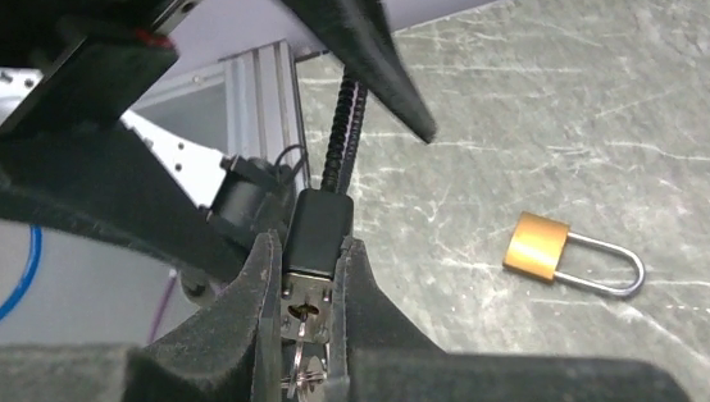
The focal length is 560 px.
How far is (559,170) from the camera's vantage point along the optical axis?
55.7 cm

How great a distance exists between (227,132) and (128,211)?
514 millimetres

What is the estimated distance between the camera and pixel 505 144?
0.585 meters

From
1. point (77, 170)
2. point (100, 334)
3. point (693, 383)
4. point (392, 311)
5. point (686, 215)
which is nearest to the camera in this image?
point (392, 311)

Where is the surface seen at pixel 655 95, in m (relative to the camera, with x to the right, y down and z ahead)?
(0.306, -0.108, 0.569)

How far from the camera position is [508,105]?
60.5 cm

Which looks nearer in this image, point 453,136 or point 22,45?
point 22,45

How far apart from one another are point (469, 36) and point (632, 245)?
0.995 ft

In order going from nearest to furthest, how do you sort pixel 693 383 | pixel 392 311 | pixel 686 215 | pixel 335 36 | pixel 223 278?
pixel 392 311
pixel 335 36
pixel 223 278
pixel 693 383
pixel 686 215

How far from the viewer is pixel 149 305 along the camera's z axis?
1.953 ft

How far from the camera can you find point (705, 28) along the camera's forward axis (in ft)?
1.934

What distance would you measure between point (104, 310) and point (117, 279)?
3.6cm

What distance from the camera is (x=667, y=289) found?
1.590 ft

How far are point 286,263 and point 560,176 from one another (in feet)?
1.591

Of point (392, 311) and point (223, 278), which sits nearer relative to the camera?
point (392, 311)

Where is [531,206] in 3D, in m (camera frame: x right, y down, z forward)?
(0.171, 0.005, 0.548)

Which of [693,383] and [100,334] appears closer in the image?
[693,383]

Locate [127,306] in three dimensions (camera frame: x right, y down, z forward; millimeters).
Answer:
(-248, 115, 601)

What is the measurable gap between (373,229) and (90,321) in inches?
12.88

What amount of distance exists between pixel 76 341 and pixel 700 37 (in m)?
0.742

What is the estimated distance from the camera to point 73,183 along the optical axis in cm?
17.3

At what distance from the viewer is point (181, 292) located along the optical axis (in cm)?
59.1

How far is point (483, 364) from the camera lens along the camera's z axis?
0.109 ft
